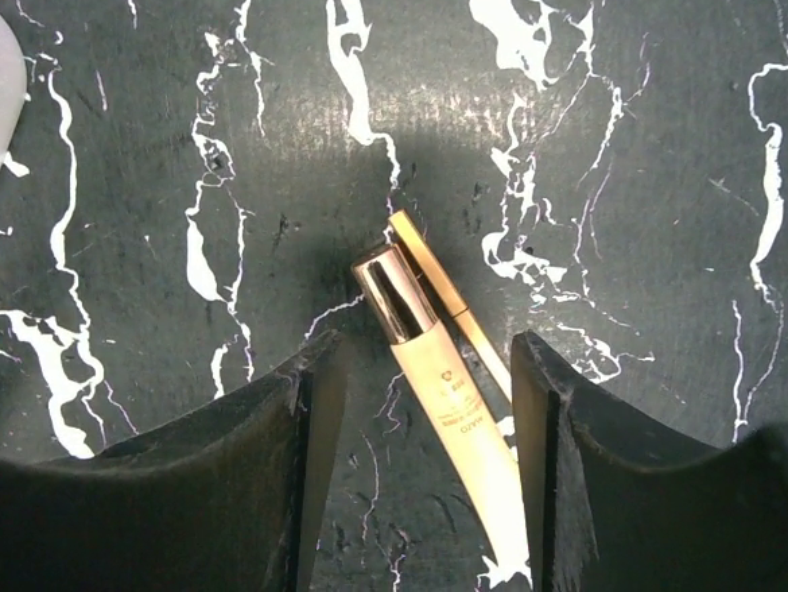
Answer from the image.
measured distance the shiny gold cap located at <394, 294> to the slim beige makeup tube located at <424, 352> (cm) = 2.1
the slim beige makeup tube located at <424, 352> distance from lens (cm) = 18.9
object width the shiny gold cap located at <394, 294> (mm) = 16
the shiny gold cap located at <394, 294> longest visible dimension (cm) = 3.0
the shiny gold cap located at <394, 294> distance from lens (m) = 0.185
